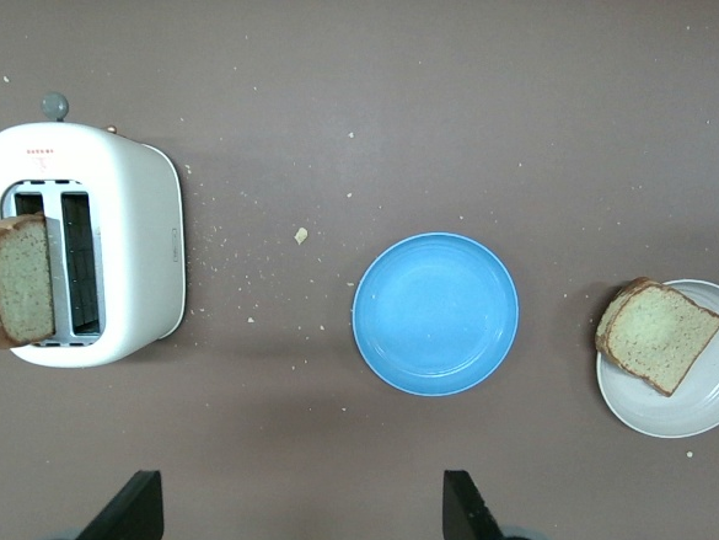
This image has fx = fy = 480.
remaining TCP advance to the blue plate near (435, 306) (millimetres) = 423
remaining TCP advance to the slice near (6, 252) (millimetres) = 215
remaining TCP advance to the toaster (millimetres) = 263
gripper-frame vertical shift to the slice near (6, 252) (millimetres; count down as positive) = -81
